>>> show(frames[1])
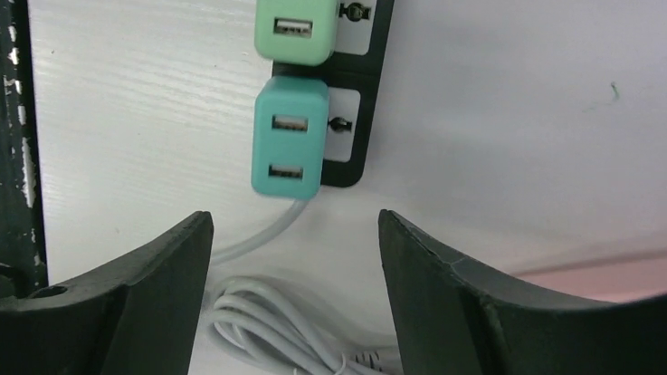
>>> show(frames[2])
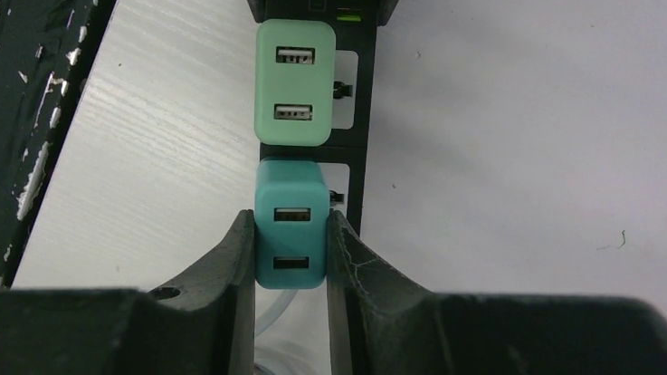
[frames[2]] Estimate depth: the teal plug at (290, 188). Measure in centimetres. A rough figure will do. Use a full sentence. The camera sees the teal plug at (290, 188) at a depth of 13 centimetres.
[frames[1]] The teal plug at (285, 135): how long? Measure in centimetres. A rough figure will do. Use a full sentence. The longest side of the teal plug at (285, 135) is approximately 4 centimetres.
